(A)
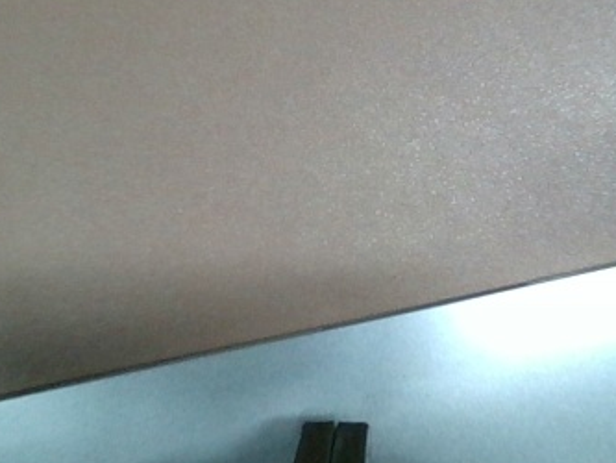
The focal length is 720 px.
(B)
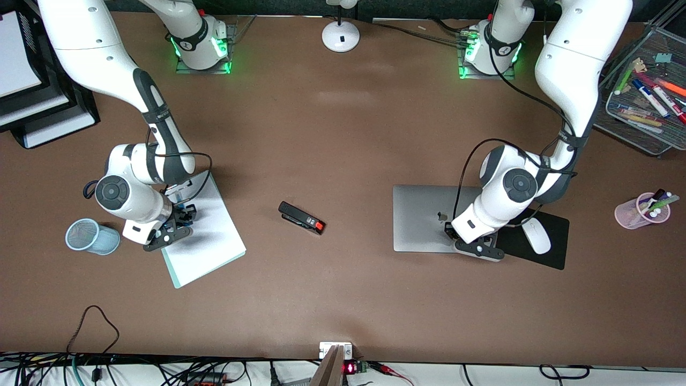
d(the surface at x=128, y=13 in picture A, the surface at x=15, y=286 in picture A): 7.9 centimeters
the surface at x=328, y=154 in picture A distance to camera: 19.5 centimeters
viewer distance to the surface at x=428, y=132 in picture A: 19.3 centimeters
